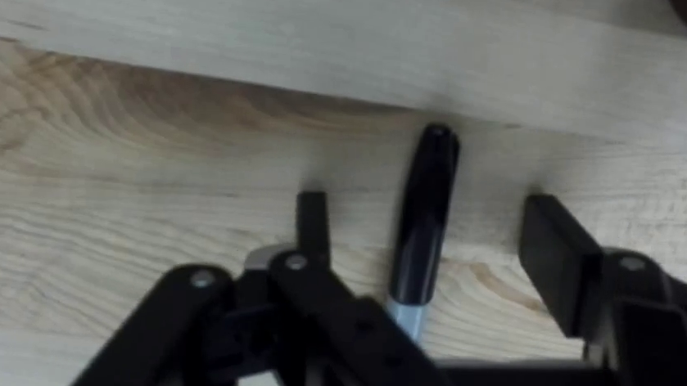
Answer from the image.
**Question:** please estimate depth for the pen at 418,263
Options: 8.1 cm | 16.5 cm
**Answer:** 16.5 cm

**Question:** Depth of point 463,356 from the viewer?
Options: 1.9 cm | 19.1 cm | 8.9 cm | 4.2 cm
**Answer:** 19.1 cm

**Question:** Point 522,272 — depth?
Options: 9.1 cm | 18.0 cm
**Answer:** 18.0 cm

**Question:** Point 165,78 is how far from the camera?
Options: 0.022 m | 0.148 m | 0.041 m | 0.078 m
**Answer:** 0.148 m

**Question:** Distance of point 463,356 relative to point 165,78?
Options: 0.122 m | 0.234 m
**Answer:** 0.122 m

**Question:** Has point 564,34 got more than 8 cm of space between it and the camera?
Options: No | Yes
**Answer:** Yes

